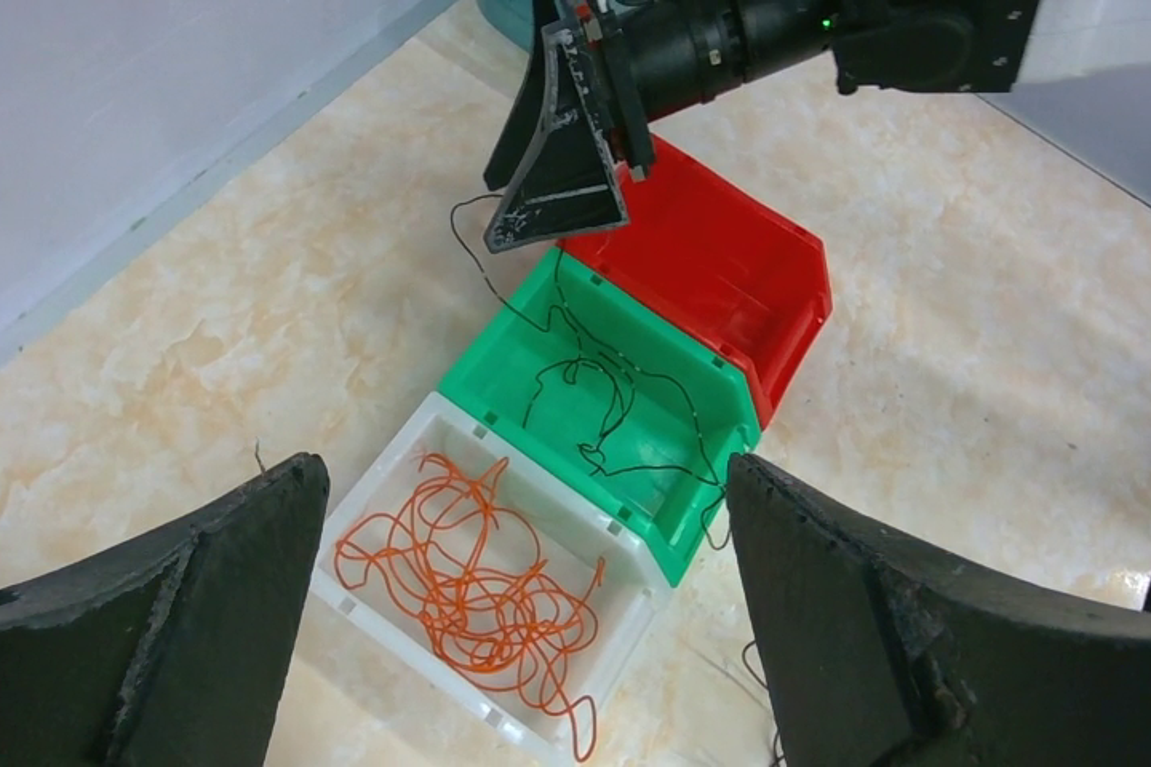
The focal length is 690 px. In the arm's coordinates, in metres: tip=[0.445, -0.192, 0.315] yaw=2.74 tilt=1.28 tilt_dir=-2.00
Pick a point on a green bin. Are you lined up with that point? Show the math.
Green bin: pixel (672, 540)
Going straight down, the gripper lands at: (486, 608)
Gap right in the picture ≈ 0.107 m
Gap up in the picture ≈ 0.035 m
Picture right, in the arm's axes = (cos(yaw), sin(yaw)) = (cos(2.74), sin(2.74)) = (-0.920, 0.391)
Picture up, in the arm's axes = (-sin(yaw), cos(yaw)) = (-0.391, -0.920)
Move = gap right × picture right + gap up × picture up = 0.107 × (-0.920, 0.391) + 0.035 × (-0.391, -0.920) = (-0.112, 0.010) m
Goal = tip + move = (0.445, -0.192) + (-0.112, 0.010) = (0.333, -0.182) m
Distance to move = √((-0.112)² + 0.010²) = 0.112 m
Lined up (within 0.02 m)? 0.112 ≥ 0.02, so no
